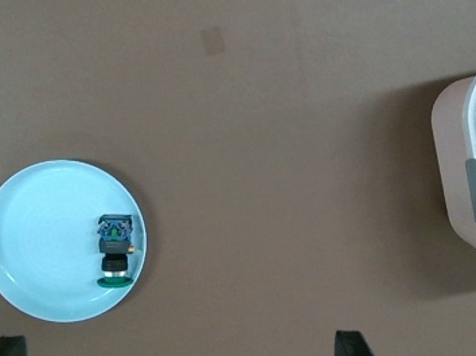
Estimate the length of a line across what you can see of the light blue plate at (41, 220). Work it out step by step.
Real span ≈ 18.3 cm
Edges: (63, 160), (63, 321)
Span in the image = 321 - 160 = 161 px
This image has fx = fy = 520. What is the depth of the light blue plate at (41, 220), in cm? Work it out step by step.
Distance = focal length × real span / span in the image = 520 × 18.3 / 161 = 59.1 cm
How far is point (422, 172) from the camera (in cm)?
61.0
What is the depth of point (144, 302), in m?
0.61
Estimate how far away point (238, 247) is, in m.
0.61
